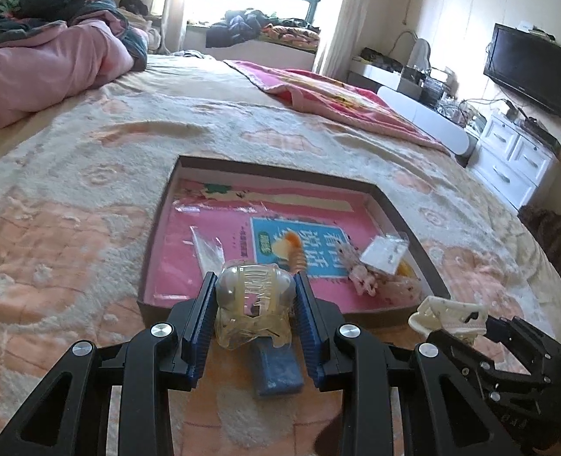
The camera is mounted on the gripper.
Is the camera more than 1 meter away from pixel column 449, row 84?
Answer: Yes.
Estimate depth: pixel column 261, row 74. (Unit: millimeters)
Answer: Roughly 1106 millimeters from the viewpoint.
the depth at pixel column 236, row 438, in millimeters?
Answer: About 134 millimeters from the camera.
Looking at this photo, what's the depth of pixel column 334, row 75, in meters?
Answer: Estimated at 2.54 meters.
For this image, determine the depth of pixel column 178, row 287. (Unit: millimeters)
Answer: 218 millimeters, roughly.
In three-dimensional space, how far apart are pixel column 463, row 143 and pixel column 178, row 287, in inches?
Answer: Approximately 75 inches.
